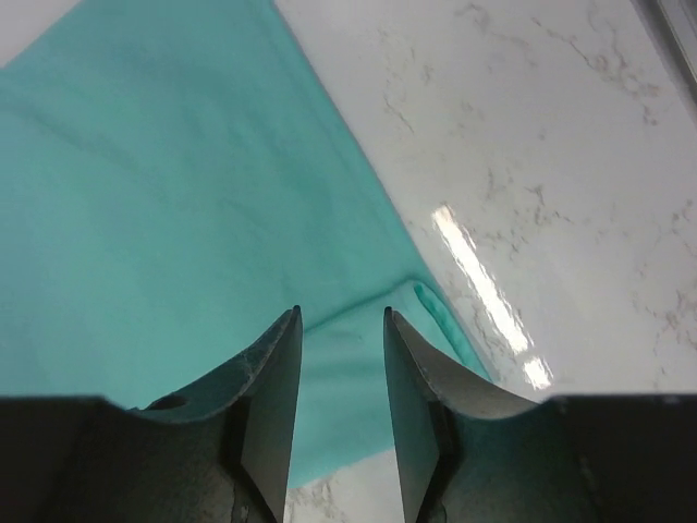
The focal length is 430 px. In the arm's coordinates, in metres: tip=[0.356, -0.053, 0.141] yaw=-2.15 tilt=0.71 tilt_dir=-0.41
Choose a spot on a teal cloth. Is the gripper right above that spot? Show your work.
Teal cloth: pixel (190, 191)
Going straight down, the gripper lands at: (370, 261)
Error right in the picture ≈ -0.119 m
Error up in the picture ≈ 0.045 m
Picture right, in the arm's axes = (cos(yaw), sin(yaw)) = (cos(-2.15), sin(-2.15)) = (-0.547, -0.837)
Picture up, in the arm's axes = (-sin(yaw), cos(yaw)) = (0.837, -0.547)
Move = error right * picture right + error up * picture up = -0.119 * (-0.547, -0.837) + 0.045 * (0.837, -0.547) = (0.103, 0.075) m
New position = tip + move = (0.356, -0.053) + (0.103, 0.075) = (0.459, 0.022) m
Length of the move = sqrt(0.103^2 + 0.075^2) = 0.127 m
Lined up (within 0.02 m)? 0.127 >= 0.02, so no
